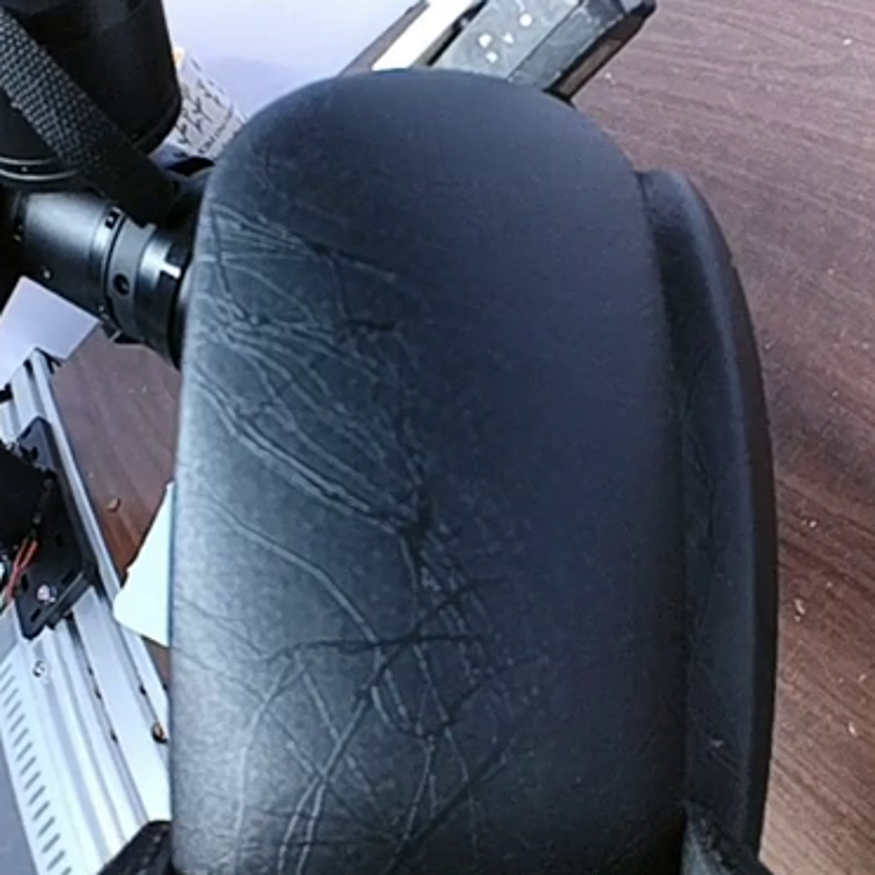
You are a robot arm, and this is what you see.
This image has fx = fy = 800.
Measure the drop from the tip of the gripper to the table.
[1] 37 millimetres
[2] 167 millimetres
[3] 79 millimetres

[2] 167 millimetres

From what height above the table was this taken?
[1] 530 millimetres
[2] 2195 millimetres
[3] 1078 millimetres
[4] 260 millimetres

[4] 260 millimetres

